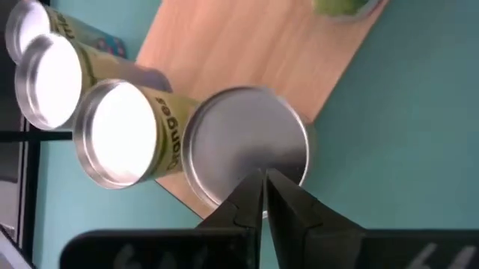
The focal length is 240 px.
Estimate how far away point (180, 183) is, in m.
0.247
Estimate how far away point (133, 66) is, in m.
0.194
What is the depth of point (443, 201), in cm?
21.0
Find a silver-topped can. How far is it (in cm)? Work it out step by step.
Location: (132, 119)
Opposite edges: (117, 188), (141, 86)
Apparent size = √((141 − 117)² + (188 − 86)²) = 105 px
Physical size ≈ 6.3 cm
Distance from the camera = focal length × physical size ÷ apparent size = 240 × 6.3 ÷ 105 = 14.4 cm
